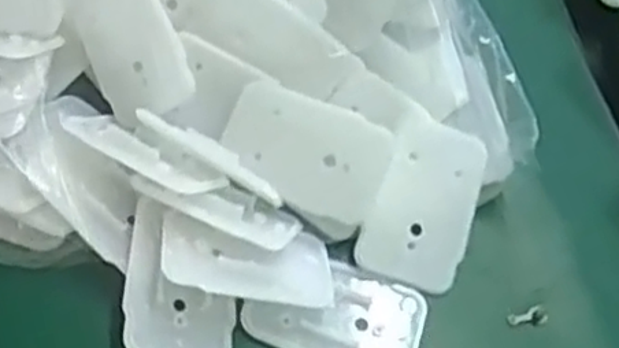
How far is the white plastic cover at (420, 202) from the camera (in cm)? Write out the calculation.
Opposite edges: (455, 129), (395, 281)
Real size ≈ 6.8 cm
Apparent size = √((455 − 395)² + (281 − 129)²) = 163 px
Focal length ≈ 880 px
Distance from the camera = focal length × real size / apparent size = 880 × 6.8 / 163 = 36.7 cm
